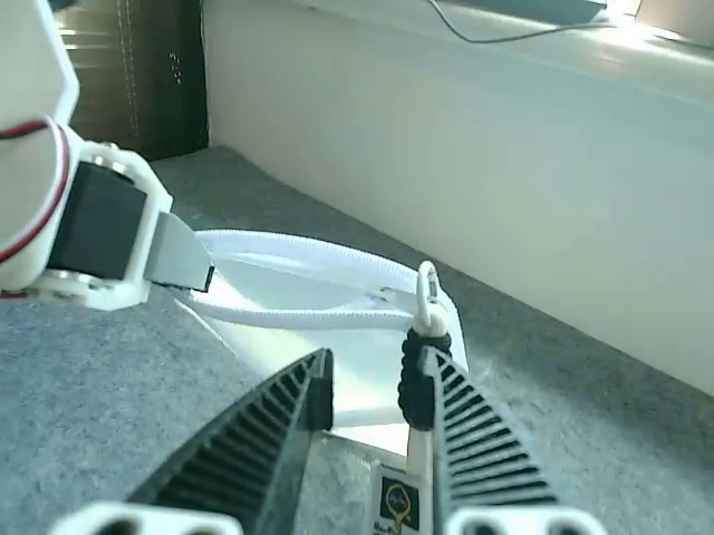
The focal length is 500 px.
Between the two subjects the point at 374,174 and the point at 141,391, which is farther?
the point at 374,174

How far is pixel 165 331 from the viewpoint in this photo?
0.432 meters

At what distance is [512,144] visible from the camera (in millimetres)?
472

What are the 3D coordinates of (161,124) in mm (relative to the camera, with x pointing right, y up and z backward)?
(-305, 210, -736)

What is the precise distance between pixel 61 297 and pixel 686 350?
483 millimetres

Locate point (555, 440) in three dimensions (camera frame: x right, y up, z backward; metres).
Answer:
(0.142, -0.133, -0.388)

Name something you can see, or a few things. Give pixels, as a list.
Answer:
- black rubber grip (417,373)

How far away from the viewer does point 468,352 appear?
45.8 cm

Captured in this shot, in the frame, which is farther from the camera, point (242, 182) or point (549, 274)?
point (242, 182)

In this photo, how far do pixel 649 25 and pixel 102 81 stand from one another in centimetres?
63.5

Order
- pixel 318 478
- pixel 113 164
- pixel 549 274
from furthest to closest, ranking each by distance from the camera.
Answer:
1. pixel 549 274
2. pixel 318 478
3. pixel 113 164

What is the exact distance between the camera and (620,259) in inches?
17.79

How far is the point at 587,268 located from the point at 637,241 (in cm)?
5.2

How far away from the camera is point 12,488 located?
30.8 centimetres

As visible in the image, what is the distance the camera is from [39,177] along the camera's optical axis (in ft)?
0.422

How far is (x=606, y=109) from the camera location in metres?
0.410

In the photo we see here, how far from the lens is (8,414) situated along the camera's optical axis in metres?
0.350

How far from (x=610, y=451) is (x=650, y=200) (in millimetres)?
204
